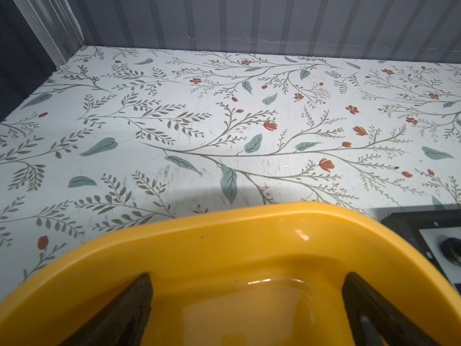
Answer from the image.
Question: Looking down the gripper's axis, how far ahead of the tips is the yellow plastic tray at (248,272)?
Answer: The approach depth from the fingertips to the yellow plastic tray is about 0.021 m.

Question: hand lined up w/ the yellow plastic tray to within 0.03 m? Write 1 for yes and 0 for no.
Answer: 1

